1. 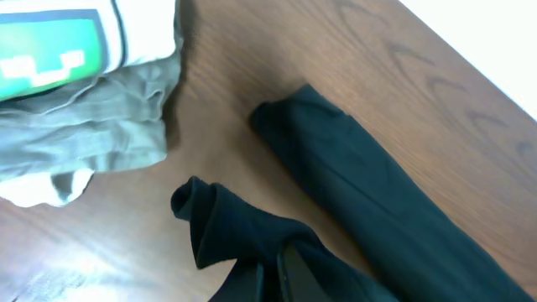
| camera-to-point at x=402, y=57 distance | 44.0 cm |
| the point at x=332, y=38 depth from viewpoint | 39.1 cm |
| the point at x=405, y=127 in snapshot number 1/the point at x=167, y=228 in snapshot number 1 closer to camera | the point at x=167, y=228 in snapshot number 1 |
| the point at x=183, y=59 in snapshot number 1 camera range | 30.5 cm |
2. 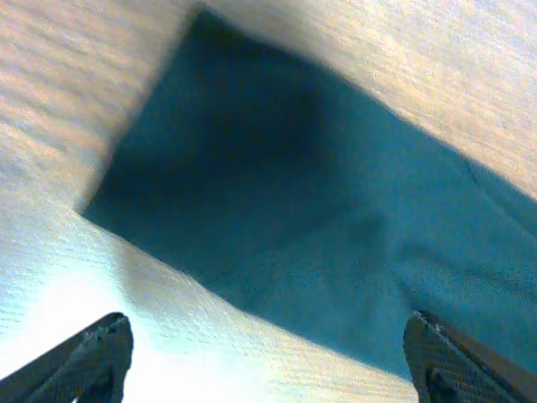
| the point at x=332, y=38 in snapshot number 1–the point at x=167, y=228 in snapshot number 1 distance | 32.9 cm |
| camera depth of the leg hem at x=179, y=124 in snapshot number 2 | 18.4 cm |
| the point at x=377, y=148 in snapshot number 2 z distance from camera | 21.7 cm |
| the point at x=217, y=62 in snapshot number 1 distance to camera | 32.0 cm |
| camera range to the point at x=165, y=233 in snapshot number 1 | 26.7 cm |
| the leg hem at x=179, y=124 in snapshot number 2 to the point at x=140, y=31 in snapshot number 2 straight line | 5.1 cm |
